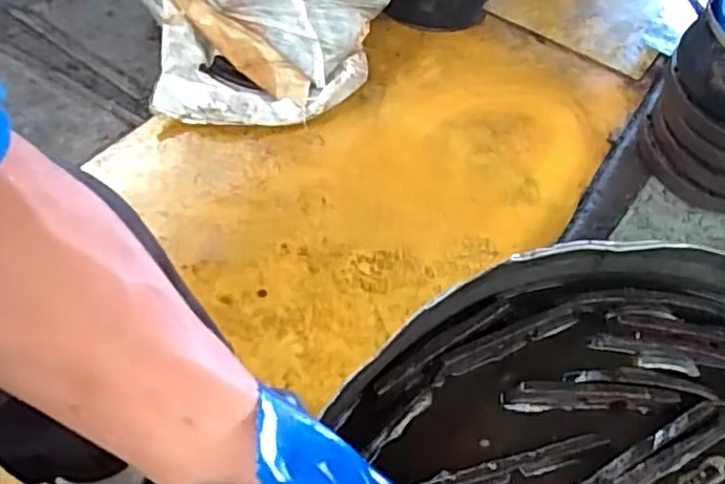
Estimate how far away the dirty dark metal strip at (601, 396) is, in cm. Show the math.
Edge pixels: (502, 396), (680, 398)
Actual size ≈ 13.8 cm
Size in pixels = √((680 − 502)² + (398 − 396)²) = 178 px
Focal length ≈ 670 px
Depth = focal length × actual size / size in pixels = 670 × 13.8 / 178 = 51.9 cm
